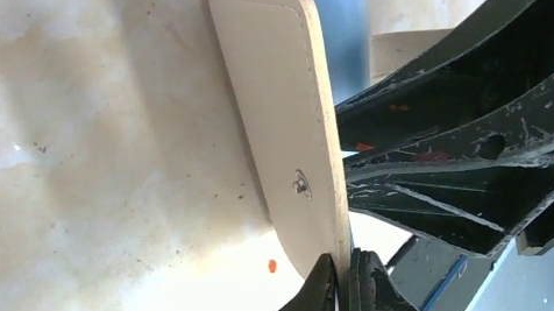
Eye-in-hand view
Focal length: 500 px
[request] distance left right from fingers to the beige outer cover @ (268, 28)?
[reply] left by 0.8 in
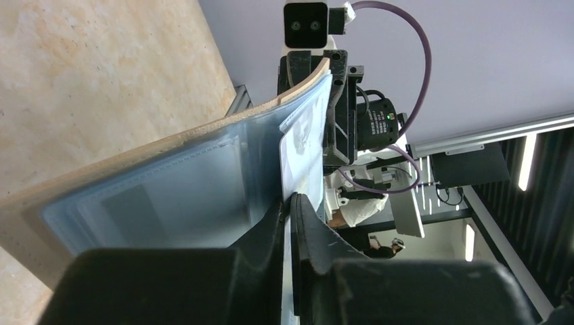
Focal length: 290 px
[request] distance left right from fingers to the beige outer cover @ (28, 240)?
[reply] left by 3.2 in
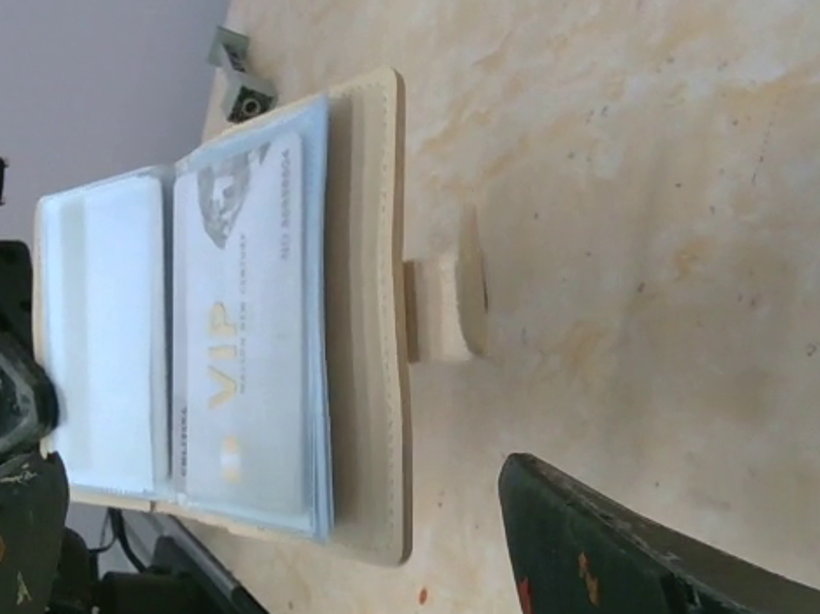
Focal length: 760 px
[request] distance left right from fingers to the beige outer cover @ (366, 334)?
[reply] right by 0.7 in
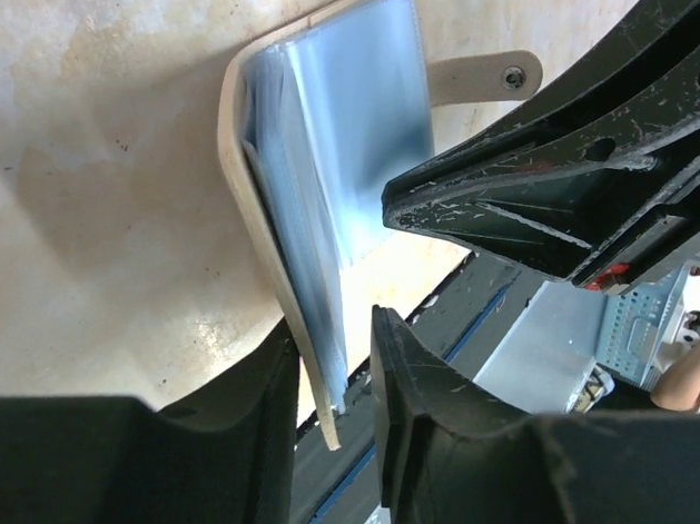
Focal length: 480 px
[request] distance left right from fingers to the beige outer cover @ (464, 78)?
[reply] right by 2.1 in
